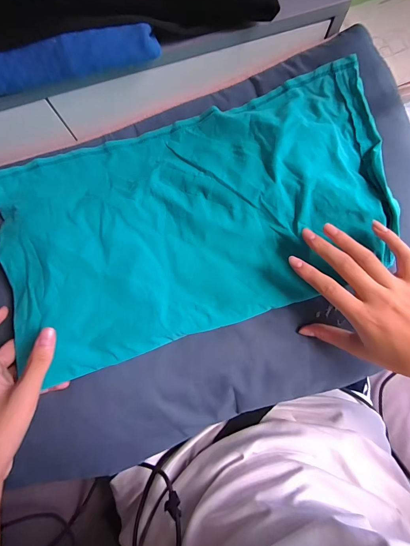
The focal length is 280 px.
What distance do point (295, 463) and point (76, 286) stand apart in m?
0.312

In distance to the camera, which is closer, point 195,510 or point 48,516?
point 195,510

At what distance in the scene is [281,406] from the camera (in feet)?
1.369

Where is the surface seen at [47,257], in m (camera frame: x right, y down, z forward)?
(-0.184, -0.022, 0.331)

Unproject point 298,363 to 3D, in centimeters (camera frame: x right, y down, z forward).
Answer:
(11.1, 10.3, 35.2)

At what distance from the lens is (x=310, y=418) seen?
40.3 centimetres

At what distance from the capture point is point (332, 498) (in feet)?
1.043

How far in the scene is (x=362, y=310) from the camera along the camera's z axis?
28.0 cm

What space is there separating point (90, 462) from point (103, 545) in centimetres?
20.7

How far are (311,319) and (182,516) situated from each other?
25.9cm

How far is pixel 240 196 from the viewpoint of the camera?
0.326 m

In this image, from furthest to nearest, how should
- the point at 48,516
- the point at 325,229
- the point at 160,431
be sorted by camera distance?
the point at 48,516, the point at 160,431, the point at 325,229

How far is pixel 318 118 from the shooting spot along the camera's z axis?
1.068ft

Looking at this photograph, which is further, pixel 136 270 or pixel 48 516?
pixel 48 516

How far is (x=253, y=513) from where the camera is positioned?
1.008 ft

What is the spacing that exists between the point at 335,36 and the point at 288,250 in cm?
29.6

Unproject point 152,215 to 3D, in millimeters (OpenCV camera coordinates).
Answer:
(-65, -74, 341)

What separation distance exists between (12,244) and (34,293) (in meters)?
0.066

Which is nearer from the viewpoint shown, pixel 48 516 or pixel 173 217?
pixel 173 217

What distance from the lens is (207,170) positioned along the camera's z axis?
0.337 m

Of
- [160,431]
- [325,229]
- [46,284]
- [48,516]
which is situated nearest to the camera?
[325,229]

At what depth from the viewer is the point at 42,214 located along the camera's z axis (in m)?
0.337

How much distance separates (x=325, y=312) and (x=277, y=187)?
0.516 feet
